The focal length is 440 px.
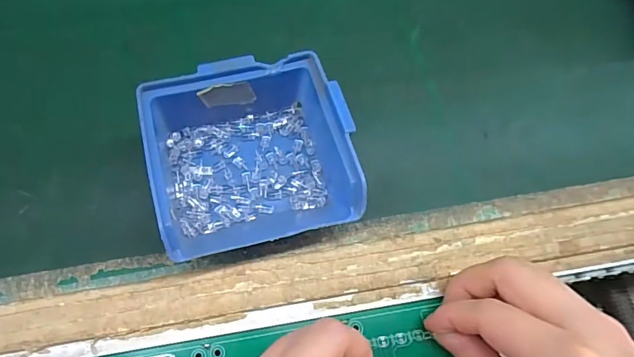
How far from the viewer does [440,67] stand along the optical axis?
1.012 feet

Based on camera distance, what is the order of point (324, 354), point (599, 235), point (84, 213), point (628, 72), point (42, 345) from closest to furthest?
point (324, 354) < point (42, 345) < point (84, 213) < point (599, 235) < point (628, 72)

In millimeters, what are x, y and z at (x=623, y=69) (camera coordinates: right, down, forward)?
(207, -75, 331)

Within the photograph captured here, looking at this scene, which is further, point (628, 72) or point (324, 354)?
point (628, 72)

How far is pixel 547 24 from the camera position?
33.1 centimetres

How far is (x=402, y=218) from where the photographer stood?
261 mm

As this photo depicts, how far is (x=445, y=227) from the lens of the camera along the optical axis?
0.863 ft

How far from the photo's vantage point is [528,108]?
0.307 meters

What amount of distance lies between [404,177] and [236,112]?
0.111 m

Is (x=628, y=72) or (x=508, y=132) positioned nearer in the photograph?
(x=508, y=132)

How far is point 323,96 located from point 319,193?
0.182 feet

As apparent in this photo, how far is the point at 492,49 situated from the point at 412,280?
173 mm

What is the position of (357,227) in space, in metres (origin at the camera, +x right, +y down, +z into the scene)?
(0.022, 0.028, 0.255)

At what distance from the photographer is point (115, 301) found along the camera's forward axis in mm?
223

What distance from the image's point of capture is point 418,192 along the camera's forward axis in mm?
271

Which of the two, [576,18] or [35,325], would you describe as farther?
[576,18]

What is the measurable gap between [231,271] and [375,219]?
8.8 cm

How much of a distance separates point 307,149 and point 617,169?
0.190 metres

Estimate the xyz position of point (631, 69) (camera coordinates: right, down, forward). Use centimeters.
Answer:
(21.2, -7.5, 33.1)

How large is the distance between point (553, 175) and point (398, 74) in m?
0.113

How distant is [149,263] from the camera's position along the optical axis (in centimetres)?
23.0

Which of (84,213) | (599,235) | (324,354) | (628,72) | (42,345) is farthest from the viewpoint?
(628,72)

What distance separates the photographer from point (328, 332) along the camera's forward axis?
0.194 m
